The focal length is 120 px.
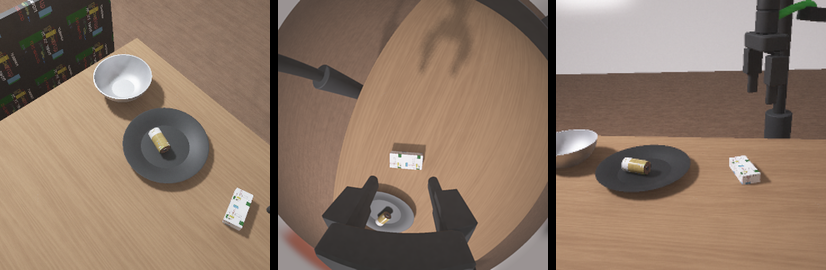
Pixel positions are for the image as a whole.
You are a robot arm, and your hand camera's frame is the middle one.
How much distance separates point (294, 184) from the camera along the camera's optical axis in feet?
3.695

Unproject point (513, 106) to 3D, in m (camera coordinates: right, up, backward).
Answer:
(0.340, 0.096, -0.299)

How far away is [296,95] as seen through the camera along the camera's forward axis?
3.036 feet

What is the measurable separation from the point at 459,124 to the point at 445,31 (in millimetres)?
304

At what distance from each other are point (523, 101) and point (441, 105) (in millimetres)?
328

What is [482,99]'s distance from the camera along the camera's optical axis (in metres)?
0.302

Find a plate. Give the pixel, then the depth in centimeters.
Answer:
(394, 210), 36.0 centimeters

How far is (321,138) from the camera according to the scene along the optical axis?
0.983 meters

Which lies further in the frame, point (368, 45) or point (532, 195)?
point (368, 45)

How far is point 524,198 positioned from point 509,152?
34.2 centimetres

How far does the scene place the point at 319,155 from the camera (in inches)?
39.86

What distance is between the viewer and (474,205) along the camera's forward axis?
354 millimetres

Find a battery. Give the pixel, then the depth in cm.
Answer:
(383, 218), 33.2 cm

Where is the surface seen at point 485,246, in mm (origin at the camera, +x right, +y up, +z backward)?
(452, -687, -407)

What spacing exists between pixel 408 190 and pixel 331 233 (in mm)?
335

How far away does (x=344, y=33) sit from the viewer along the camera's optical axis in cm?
81.2

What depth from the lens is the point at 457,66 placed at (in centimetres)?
29.1

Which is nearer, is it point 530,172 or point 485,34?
point 485,34

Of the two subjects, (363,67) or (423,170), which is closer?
(423,170)

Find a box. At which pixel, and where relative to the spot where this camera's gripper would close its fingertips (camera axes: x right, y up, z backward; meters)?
[405,160], offset (-0.005, -0.002, -0.161)
